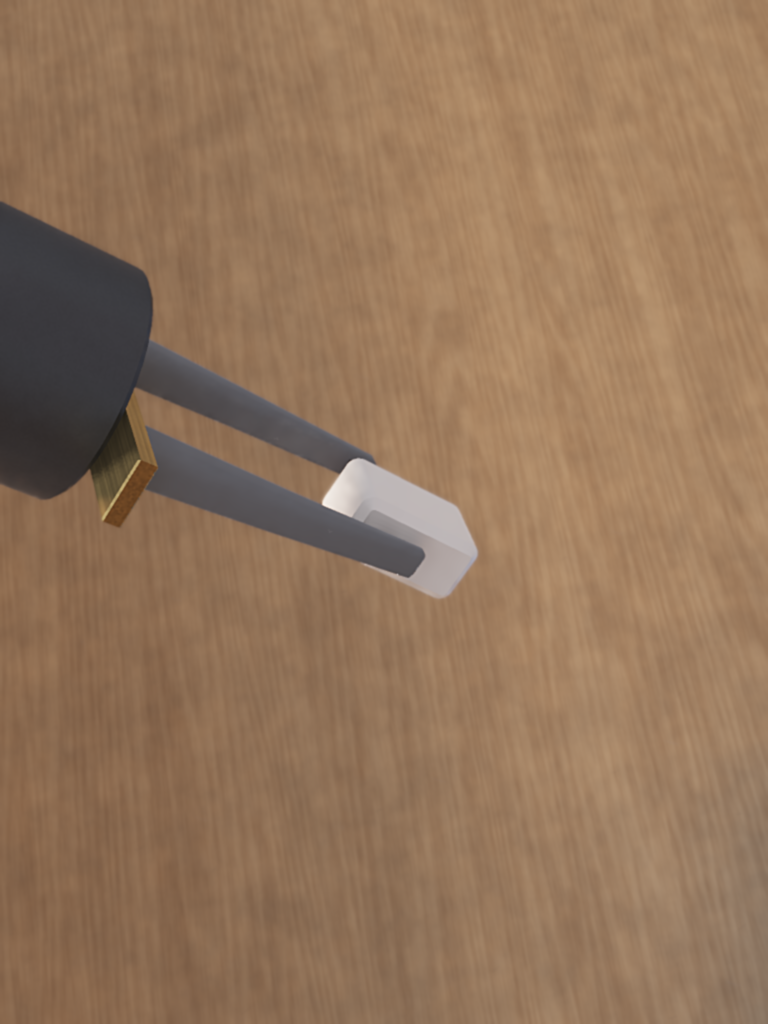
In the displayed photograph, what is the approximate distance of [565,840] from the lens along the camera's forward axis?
5.561ft

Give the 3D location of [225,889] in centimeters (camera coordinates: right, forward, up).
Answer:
(-17.3, 167.4, -41.3)

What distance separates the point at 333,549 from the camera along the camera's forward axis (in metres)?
0.457

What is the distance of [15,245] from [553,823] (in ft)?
4.582

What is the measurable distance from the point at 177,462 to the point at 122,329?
0.039 m

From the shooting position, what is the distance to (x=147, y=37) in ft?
7.320

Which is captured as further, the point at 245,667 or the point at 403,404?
the point at 403,404

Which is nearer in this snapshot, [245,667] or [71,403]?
[71,403]

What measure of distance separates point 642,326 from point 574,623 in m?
0.433

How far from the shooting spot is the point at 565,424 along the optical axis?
193.3 cm

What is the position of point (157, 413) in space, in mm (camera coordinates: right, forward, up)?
(-288, 1946, 125)

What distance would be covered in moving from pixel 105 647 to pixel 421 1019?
0.559 m

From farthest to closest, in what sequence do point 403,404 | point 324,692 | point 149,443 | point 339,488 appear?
point 403,404
point 324,692
point 339,488
point 149,443

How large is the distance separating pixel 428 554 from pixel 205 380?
9.0 centimetres

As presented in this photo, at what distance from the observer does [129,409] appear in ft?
1.371

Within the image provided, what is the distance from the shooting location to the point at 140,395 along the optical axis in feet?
6.423

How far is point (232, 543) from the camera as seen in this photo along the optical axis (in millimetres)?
1862

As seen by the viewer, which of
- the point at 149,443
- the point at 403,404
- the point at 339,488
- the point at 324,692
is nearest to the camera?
the point at 149,443

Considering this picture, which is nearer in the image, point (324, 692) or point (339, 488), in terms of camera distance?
point (339, 488)

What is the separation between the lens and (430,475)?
1902 millimetres

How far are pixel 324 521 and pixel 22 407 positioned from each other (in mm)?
96

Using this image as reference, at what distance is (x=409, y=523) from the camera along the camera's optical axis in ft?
1.561

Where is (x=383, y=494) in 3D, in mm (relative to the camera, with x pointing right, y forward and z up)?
(0, 477, 5)
